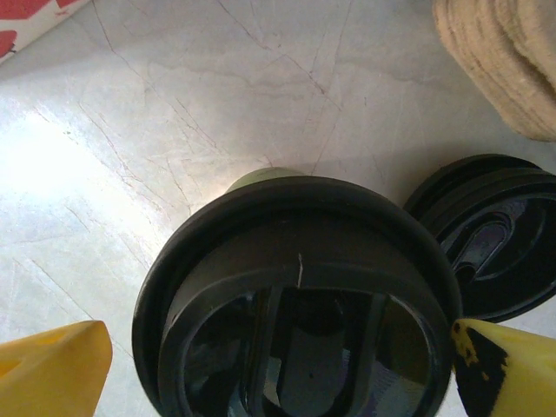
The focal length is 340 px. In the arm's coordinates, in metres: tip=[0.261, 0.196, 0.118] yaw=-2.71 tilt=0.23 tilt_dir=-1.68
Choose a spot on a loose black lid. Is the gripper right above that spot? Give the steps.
Loose black lid: pixel (495, 234)
Spot straight below the gripper: (279, 338)
Gap right in the picture ≈ 0.123 m
Gap up in the picture ≈ -0.003 m
Picture right, in the arm's axes = (cos(yaw), sin(yaw)) = (cos(-2.71), sin(-2.71)) = (-0.908, -0.418)
Picture up, in the arm's axes = (-sin(yaw), cos(yaw)) = (0.418, -0.908)
Move = gap right × picture right + gap up × picture up = 0.123 × (-0.908, -0.418) + (-0.003) × (0.418, -0.908) = (-0.113, -0.049) m
Target = tip + move = (0.261, 0.196) + (-0.113, -0.049) = (0.148, 0.147) m
Distance to move = √((-0.113)² + (-0.049)²) = 0.123 m
Lined up (within 0.02 m)? 0.123 ≥ 0.02, so no
